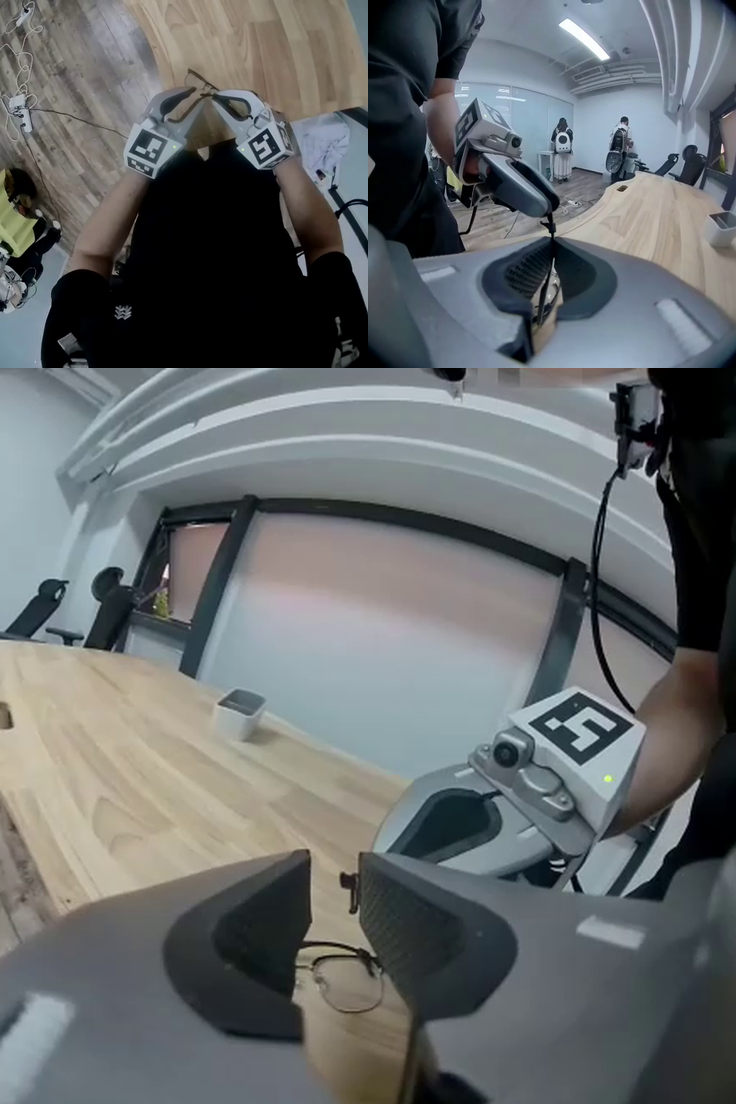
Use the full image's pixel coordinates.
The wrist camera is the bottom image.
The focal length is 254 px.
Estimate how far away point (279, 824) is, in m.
0.322
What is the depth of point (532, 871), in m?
0.119
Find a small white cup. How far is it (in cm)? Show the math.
Pixel: (240, 714)
Edges: (216, 707), (258, 722)
Apparent span = √((258 - 216)² + (722 - 707)²) = 45 px
True span ≈ 10.0 cm
Depth = focal length × true span / apparent span = 254 × 10.0 / 45 = 56.4 cm
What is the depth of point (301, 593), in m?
1.215
